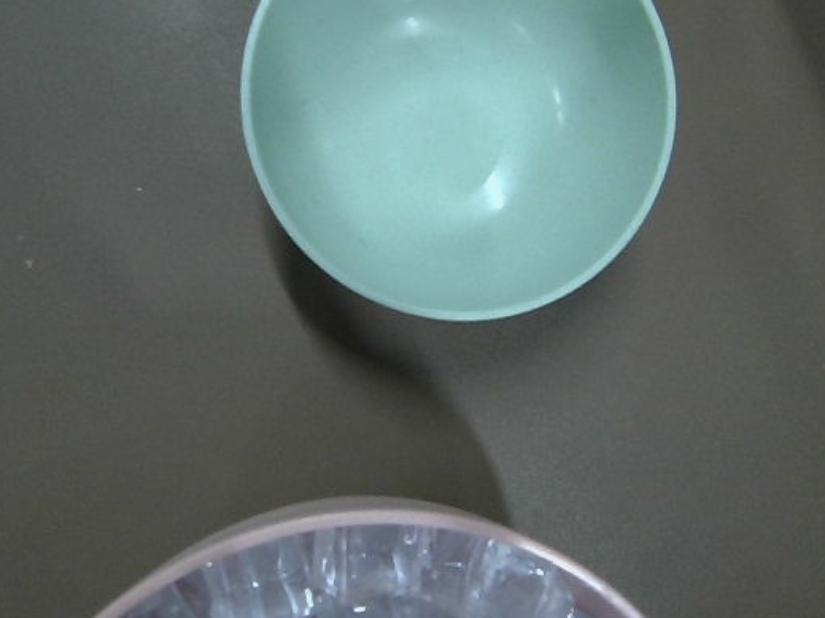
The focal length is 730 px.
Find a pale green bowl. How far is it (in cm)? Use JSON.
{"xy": [460, 72], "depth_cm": 27.4}
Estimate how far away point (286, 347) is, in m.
0.27
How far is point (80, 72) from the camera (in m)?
0.26
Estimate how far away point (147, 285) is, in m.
0.27
